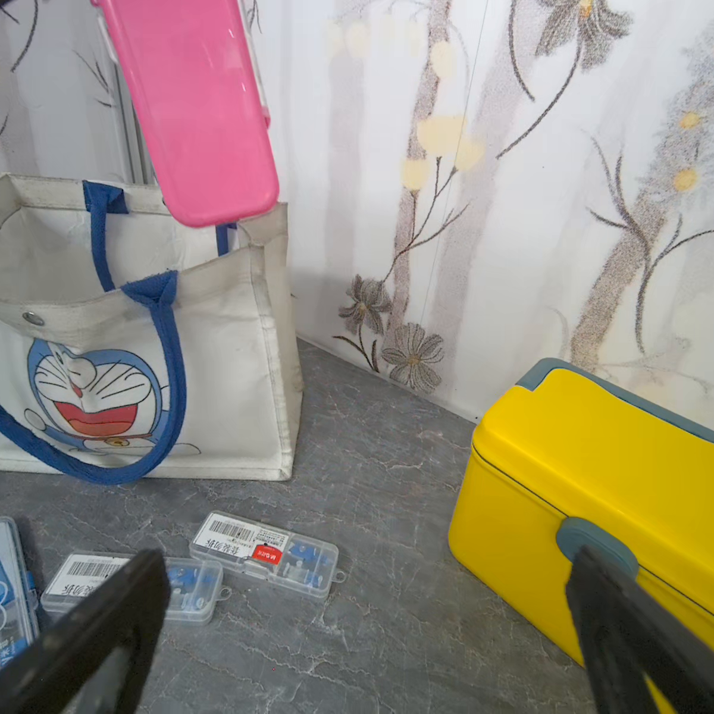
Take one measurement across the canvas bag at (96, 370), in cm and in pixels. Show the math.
Real size ~ 28.3 cm
Edge pixels: (92, 182), (99, 482)
Apparent size = sqrt((99 - 92)**2 + (482 - 182)**2) = 300 px
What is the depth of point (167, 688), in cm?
27.8
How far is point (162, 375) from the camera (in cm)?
31.9
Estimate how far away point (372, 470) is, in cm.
46.0
